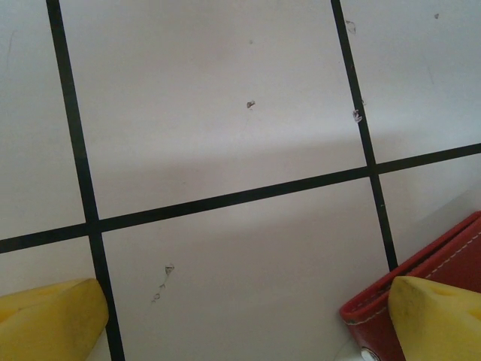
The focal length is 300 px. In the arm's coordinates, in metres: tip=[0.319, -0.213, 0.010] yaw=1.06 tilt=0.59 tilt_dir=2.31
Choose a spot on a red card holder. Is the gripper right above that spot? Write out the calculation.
Red card holder: at (449, 261)
Where the gripper would land: (239, 285)
Error right in the picture ≈ 0.071 m
Error up in the picture ≈ 0.008 m
Picture right, in the arm's axes = (cos(yaw), sin(yaw)) = (cos(1.06), sin(1.06)) = (0.489, 0.872)
Picture up, in the arm's axes = (-sin(yaw), cos(yaw)) = (-0.872, 0.489)
Move = error right × picture right + error up × picture up = 0.071 × (0.489, 0.872) + 0.008 × (-0.872, 0.489) = (0.028, 0.066) m
New position = tip + move = (0.319, -0.213) + (0.028, 0.066) = (0.347, -0.147) m
Length of the move = √(0.028² + 0.066²) = 0.072 m
Lined up (within 0.02 m)? 0.072 ≥ 0.02, so no
